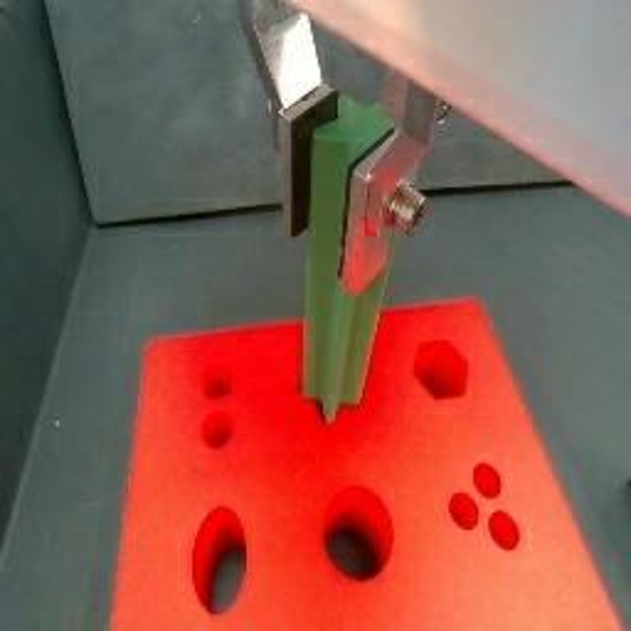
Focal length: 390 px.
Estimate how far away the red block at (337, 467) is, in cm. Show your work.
Physical size: about 23.0 cm
Opposite edges: (131, 467), (550, 467)
Size in pixels = 550 - 131 = 419 px
Depth = focal length * physical size / size in pixels = 390 * 23.0 / 419 = 21.4 cm
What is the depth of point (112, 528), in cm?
24.1
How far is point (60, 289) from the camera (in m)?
0.329
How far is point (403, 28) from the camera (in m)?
0.076
